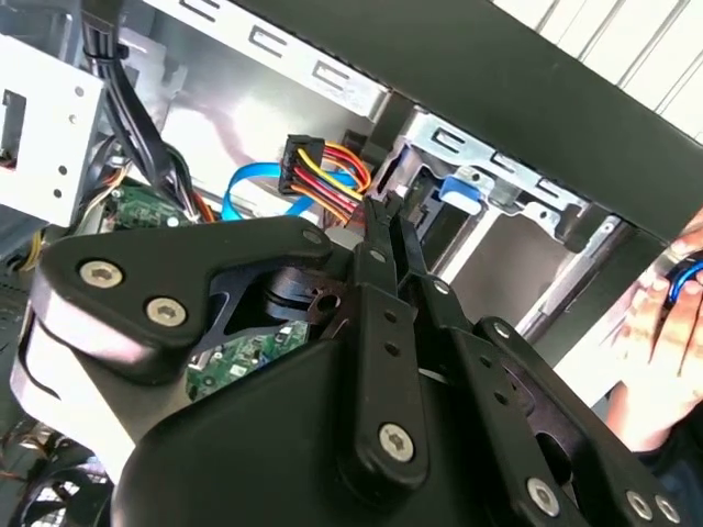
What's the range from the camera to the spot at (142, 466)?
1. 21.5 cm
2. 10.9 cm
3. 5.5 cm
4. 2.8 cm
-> 3. 5.5 cm
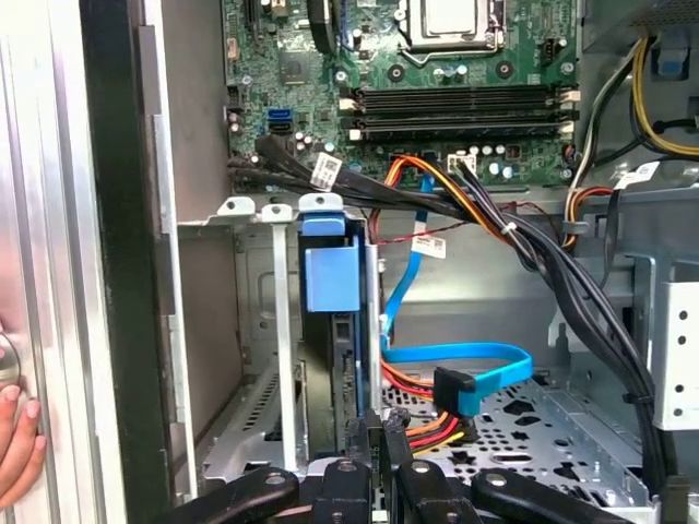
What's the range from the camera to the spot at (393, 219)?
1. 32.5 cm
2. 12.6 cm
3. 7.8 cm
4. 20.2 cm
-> 1. 32.5 cm
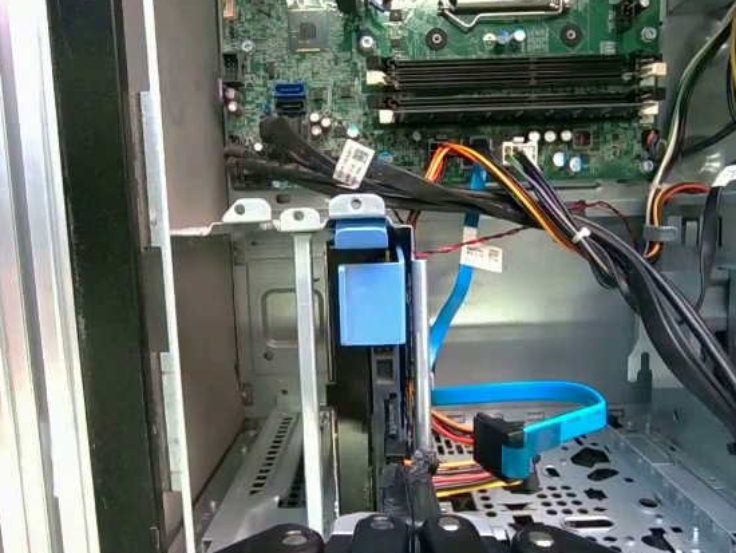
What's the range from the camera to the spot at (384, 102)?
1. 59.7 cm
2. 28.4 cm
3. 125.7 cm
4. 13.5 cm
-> 2. 28.4 cm
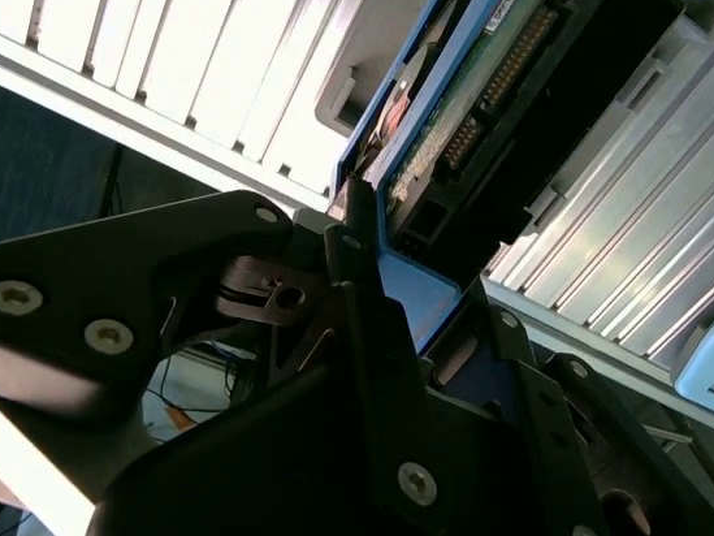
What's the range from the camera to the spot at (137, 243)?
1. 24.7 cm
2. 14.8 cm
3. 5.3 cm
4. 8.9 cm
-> 4. 8.9 cm
